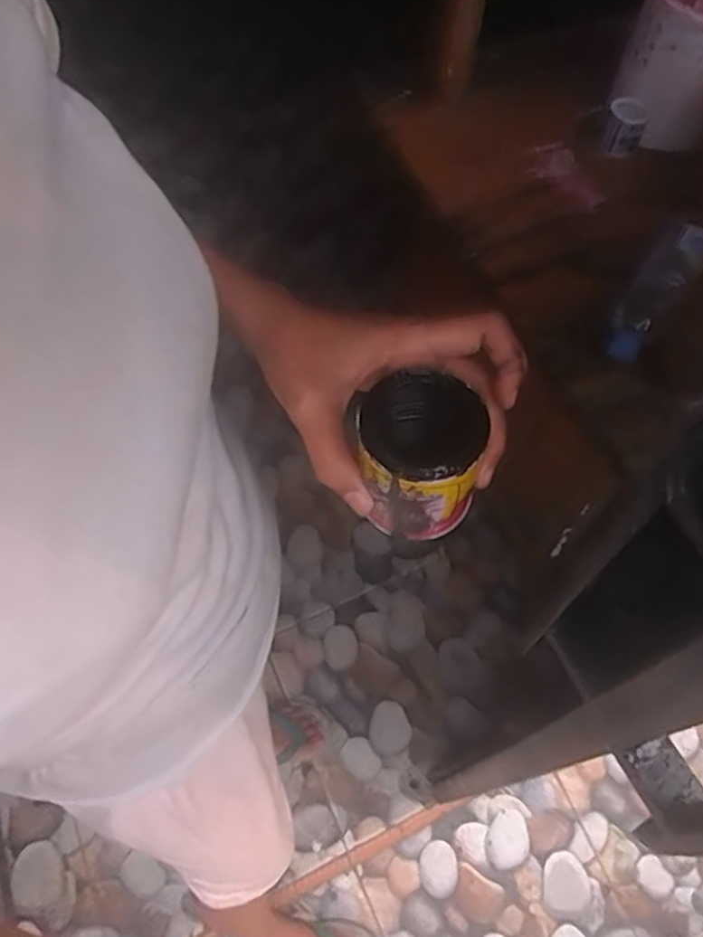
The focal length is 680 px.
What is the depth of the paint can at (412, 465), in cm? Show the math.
Edge pixels: (419, 368), (419, 541)
True span ≈ 8.0 cm
Span in the image = 541 − 368 = 173 px
Depth = focal length × true span ÷ span in the image = 680 × 8.0 ÷ 173 = 31.4 cm
